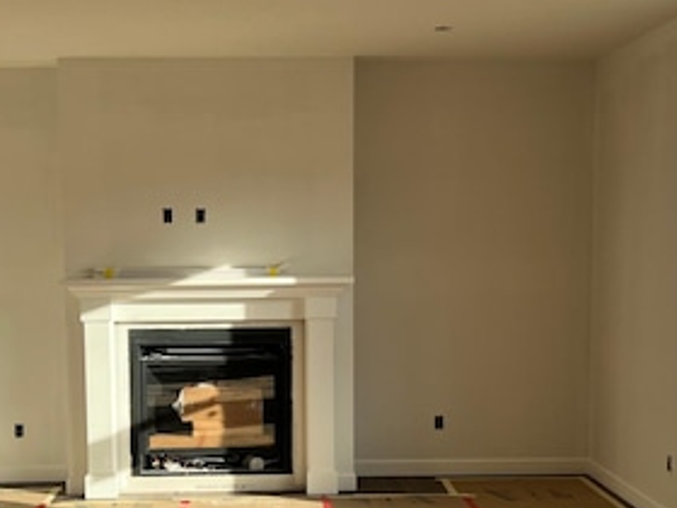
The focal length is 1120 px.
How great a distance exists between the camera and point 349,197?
6924mm

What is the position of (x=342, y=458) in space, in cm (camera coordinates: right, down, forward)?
(2, 127, 689)

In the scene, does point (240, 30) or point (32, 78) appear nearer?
point (240, 30)

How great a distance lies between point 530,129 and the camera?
732 cm

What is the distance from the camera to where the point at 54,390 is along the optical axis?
23.1ft

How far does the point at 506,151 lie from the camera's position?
7.32 m

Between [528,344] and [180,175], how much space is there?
2.49m

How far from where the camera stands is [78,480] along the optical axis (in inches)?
265

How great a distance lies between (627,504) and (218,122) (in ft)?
10.9

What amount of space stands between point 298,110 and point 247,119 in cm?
31

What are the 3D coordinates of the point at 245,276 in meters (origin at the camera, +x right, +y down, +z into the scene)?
(-0.57, 0.14, 6.80)

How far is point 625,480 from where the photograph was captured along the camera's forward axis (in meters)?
6.62

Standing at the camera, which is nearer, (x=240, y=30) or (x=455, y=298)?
(x=240, y=30)

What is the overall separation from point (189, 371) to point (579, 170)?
9.24 ft

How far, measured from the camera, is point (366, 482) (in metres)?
7.10

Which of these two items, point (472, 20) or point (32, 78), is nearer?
point (472, 20)

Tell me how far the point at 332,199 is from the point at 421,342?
1130 mm

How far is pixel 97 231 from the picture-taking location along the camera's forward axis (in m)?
6.81

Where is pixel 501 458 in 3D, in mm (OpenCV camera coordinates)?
(1071, 1346, 7312)

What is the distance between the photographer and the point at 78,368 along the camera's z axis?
22.0ft

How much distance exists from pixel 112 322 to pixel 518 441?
9.03ft
